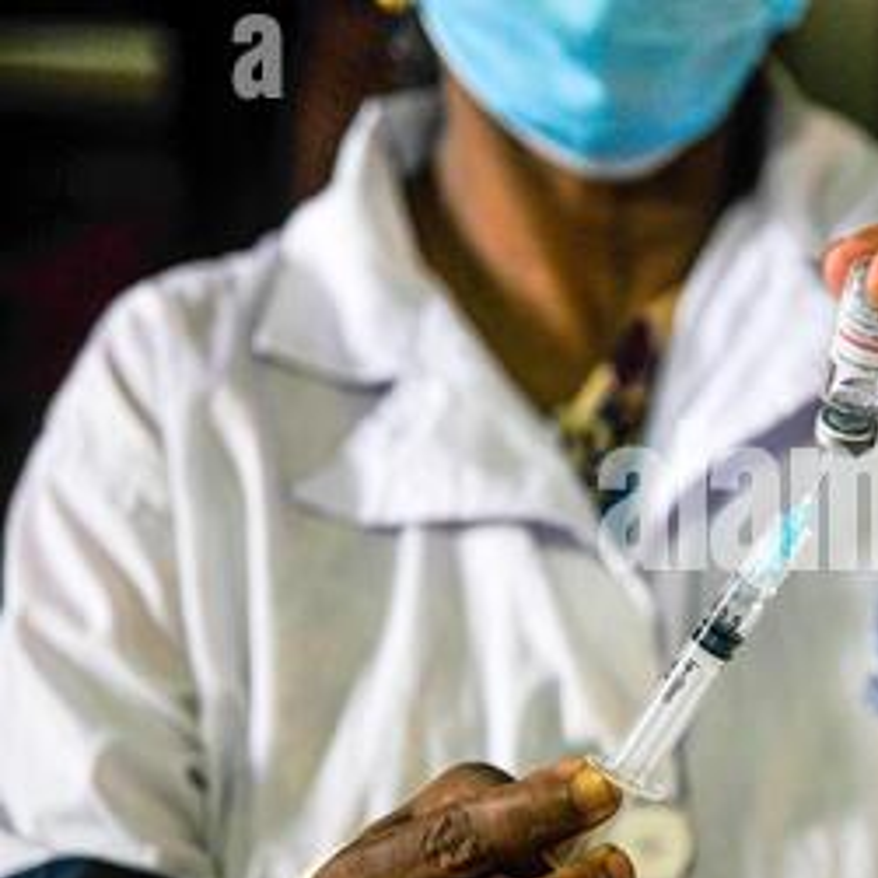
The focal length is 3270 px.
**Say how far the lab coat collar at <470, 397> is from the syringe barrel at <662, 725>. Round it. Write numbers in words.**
nine inches

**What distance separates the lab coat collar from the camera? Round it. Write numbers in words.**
forty-one inches

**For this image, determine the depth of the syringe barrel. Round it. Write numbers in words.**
thirty-three inches

